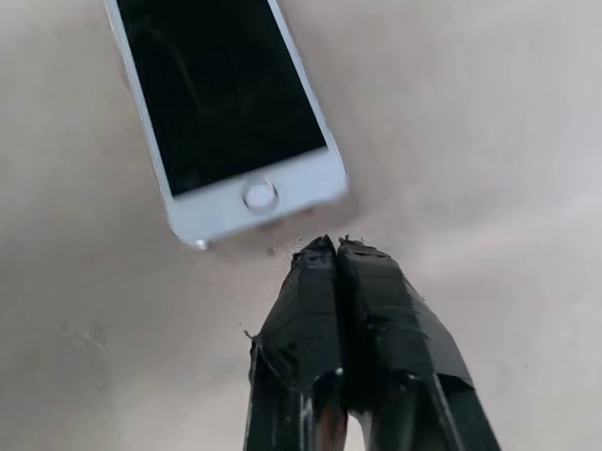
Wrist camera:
Estimate depth: pixel (85, 15). Report lengths in centimetres.
About 14.1 cm.
Quick sanity check: pixel (374, 323) more than 10 cm out from the camera? Reply YES or NO.
NO.
Could you estimate how far pixel (414, 150) is from the camera (centimetres)?
About 14.5 cm.
Can you tell how far pixel (75, 76) is from the camera (centimetres)?
About 13.9 cm.
Need depth of pixel (74, 39) from the camera. Report lengths in centimetres.
About 14.1 cm.
Checking: how far is pixel (181, 150) from my camera right now (centimetres)?
About 12.1 cm.
